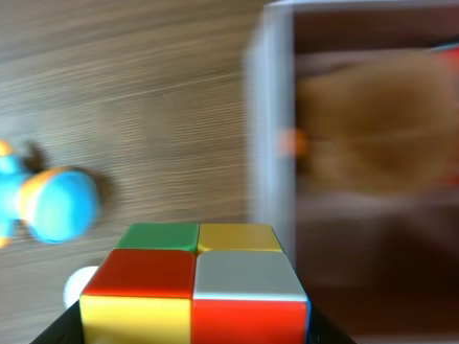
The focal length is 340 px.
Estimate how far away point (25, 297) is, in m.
0.281
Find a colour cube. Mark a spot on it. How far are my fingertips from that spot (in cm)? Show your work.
Where the fingertips would meet: pixel (194, 309), depth ≈ 9.5 cm
Colour cube: pixel (194, 303), depth ≈ 7.2 cm
Forward = object depth − fingertip depth = 7.2 − 9.5 = -2.3 cm
Right of the fingertips ≈ 0.0 cm
Down from the fingertips ≈ -0.9 cm
Total distance = √(forward² + right² + down²) = √((-2.3)² + 0.0² + (-0.9)²) = 2.5 cm
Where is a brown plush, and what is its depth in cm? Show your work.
Location: (381, 119)
Opposite edges: (372, 62), (395, 194)
Span in pixels = √((395 − 372)² + (194 − 62)²) = 134 px
Real span ≈ 7.7 cm
Depth = focal length × real span / span in pixels = 340 × 7.7 / 134 = 19.5 cm
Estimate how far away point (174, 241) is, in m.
0.099
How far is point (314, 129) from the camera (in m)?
0.208
